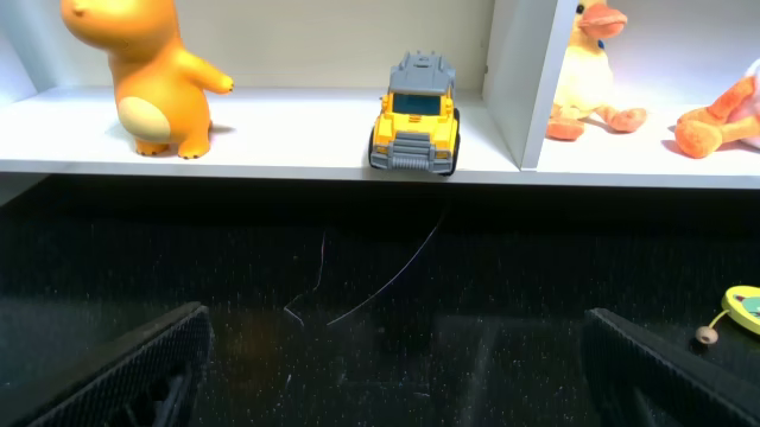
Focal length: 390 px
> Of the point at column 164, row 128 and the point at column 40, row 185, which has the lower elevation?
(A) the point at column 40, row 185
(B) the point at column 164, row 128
(A) the point at column 40, row 185
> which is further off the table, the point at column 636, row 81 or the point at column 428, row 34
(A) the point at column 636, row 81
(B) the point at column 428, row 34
(B) the point at column 428, row 34
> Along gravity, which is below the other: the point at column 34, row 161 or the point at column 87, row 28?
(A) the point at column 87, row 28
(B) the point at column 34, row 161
(B) the point at column 34, row 161
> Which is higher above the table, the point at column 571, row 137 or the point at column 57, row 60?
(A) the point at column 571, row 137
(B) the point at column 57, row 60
(B) the point at column 57, row 60
